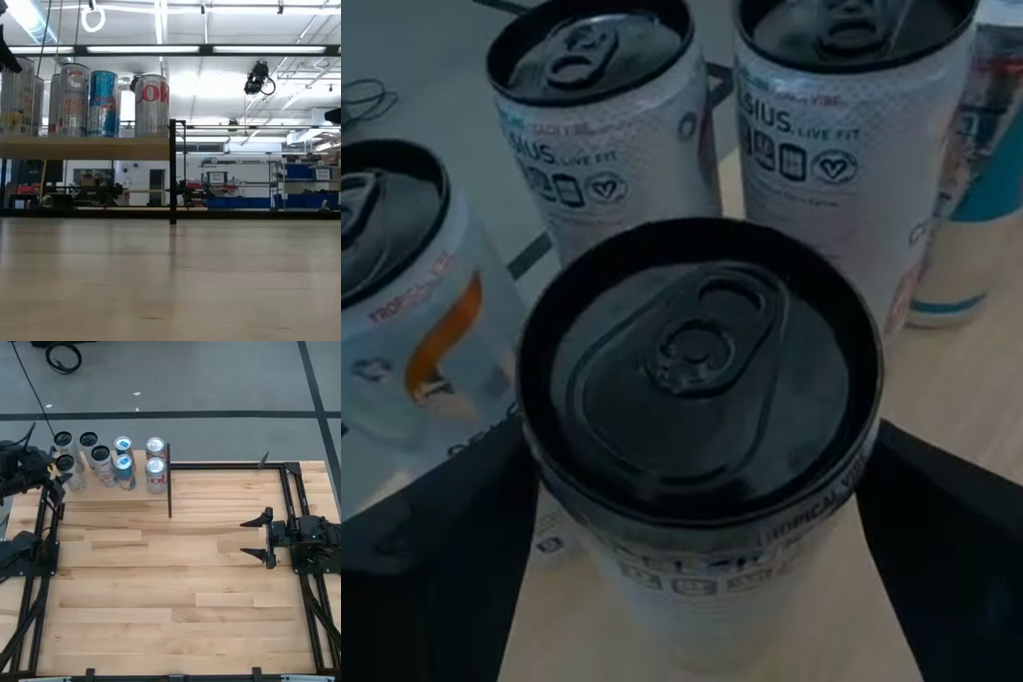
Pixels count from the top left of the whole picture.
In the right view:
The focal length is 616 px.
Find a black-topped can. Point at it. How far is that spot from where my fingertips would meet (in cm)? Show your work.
Where the fingertips would meet: at (712, 454), depth ≈ 11.0 cm
Black-topped can: at (697, 410), depth ≈ 8.5 cm
Forward = object depth − fingertip depth = 8.5 − 11.0 = -2.5 cm
Right of the fingertips ≈ -0.4 cm
Down from the fingertips ≈ -1.0 cm
Total distance = √(forward² + right² + down²) = √((-2.5)² + (-0.4)² + (-1.0)²) = 2.7 cm
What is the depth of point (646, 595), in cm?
10.4
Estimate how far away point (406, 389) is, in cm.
13.3
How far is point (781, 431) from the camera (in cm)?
8.4
